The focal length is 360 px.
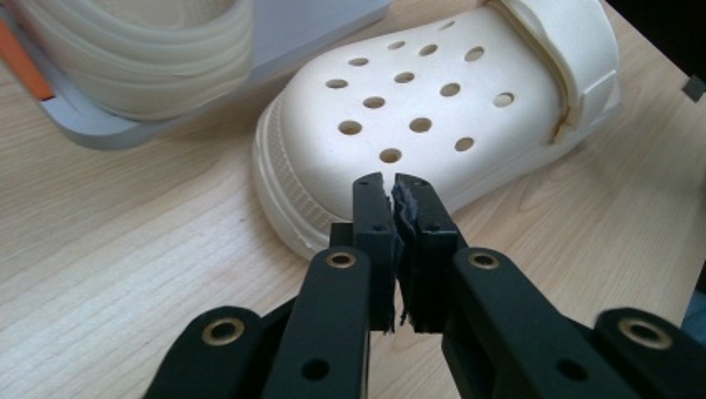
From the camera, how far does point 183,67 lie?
0.480ft

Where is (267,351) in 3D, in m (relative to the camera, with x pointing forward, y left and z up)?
(0.061, 0.014, -0.026)

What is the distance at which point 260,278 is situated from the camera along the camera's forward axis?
168mm

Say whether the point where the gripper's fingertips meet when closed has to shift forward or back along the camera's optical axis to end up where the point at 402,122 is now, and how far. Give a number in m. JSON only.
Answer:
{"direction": "forward", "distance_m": 0.037}

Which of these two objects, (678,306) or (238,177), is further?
(678,306)

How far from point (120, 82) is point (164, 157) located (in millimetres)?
42

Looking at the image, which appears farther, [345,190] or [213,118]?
[213,118]

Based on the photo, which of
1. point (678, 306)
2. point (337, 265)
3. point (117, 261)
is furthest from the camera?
point (678, 306)

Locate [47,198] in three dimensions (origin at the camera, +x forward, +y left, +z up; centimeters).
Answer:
(15.5, 13.2, 0.0)

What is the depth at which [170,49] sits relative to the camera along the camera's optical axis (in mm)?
139

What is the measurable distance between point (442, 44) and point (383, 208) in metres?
0.123

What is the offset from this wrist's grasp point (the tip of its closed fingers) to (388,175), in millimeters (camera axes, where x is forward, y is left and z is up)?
(21, -3, 11)

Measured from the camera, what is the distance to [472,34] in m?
0.177

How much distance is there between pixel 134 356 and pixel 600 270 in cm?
26.9

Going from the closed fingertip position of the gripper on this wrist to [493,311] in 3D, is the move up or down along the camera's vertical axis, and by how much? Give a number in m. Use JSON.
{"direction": "down", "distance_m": 0.017}

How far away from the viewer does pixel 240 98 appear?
0.681 feet

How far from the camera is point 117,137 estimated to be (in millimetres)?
167

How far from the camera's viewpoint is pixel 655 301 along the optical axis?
24.2 cm

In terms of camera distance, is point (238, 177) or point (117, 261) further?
point (238, 177)

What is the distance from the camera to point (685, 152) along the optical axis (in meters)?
0.336

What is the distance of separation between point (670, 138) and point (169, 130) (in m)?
0.421

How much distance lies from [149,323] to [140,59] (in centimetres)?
10.5

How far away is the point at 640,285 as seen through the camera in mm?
244

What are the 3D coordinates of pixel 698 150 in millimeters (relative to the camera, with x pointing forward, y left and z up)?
(344, -331, 47)

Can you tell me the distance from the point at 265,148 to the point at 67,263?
0.093 meters

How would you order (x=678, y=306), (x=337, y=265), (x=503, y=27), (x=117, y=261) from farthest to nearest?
(x=678, y=306) > (x=503, y=27) > (x=117, y=261) > (x=337, y=265)

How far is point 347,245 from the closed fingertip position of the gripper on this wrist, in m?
0.030
